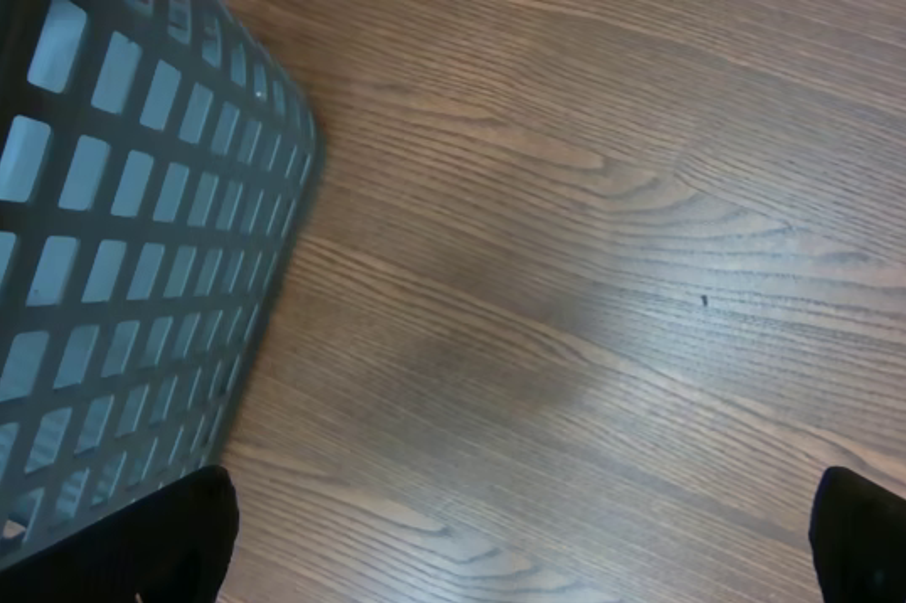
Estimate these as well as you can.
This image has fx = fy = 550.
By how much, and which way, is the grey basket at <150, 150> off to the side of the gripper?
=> 14.9 cm left
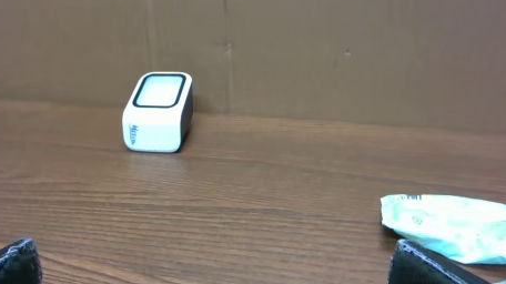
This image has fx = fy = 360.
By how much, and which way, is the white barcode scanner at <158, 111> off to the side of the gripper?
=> 8.4 cm left
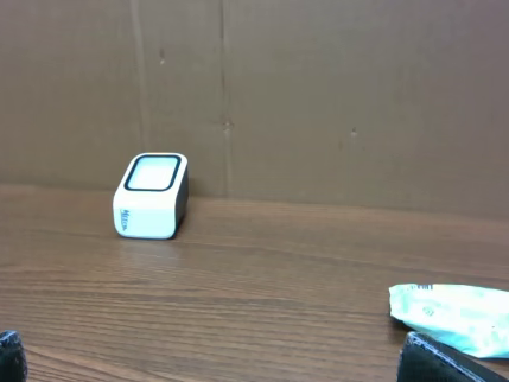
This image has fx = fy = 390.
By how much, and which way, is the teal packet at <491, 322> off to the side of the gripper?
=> 23.9 cm right
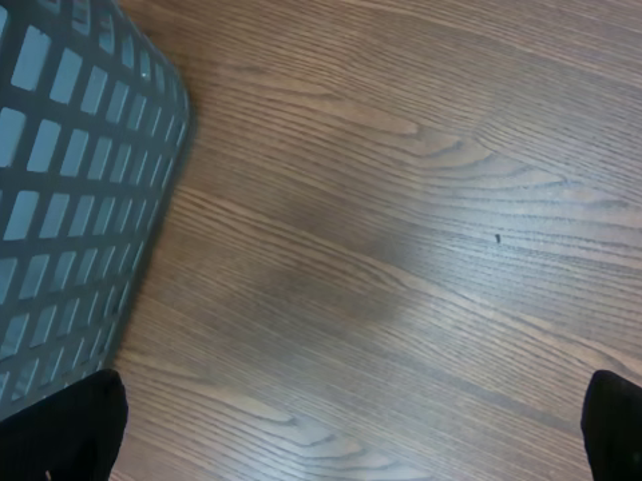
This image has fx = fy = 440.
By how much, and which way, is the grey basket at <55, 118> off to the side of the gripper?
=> 14.8 cm left
